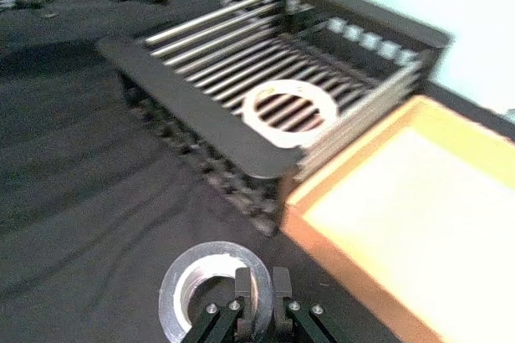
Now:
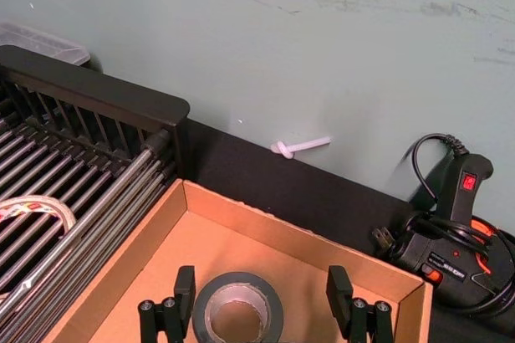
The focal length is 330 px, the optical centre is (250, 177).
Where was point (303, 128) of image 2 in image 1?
out of view
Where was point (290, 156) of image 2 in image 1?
[500, 111]
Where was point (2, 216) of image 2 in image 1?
[274, 90]
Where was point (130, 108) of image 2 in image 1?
[402, 29]
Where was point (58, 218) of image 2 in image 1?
[311, 103]
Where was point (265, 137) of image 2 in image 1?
[477, 91]
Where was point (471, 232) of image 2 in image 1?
out of view
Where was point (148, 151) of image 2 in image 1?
[417, 61]
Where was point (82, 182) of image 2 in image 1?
[327, 85]
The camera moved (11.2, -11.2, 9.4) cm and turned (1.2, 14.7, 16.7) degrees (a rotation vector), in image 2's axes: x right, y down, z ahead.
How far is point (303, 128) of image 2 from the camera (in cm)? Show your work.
Match in image 1: out of view, so can't triangulate
Estimated depth ≈ 32.8 cm
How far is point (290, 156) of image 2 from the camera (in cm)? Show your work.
Match in image 1: (500, 111)
Lens distortion: small
Without the rotation = (500, 111) rotated by (-1.2, -14.7, -16.7) degrees = (363, 78)
Disparity in y = 78 - 156 = -78 px
Pixels from centre = 78 - 177 = -99 px
Depth = (focal length · move down - pixels from centre · move ahead) / disparity = (330 · (-11.2) - (-99) · 9.4) / (-78) = (-3696 - (-930.6)) / (-78) = -2765.4 / (-78) = 35.5 cm
